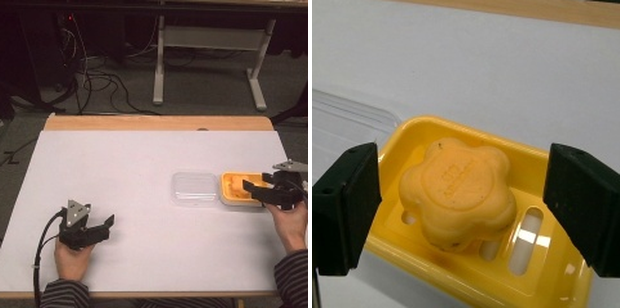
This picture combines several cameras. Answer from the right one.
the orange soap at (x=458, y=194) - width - 6 centimeters
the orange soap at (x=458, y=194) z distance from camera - 14 centimeters
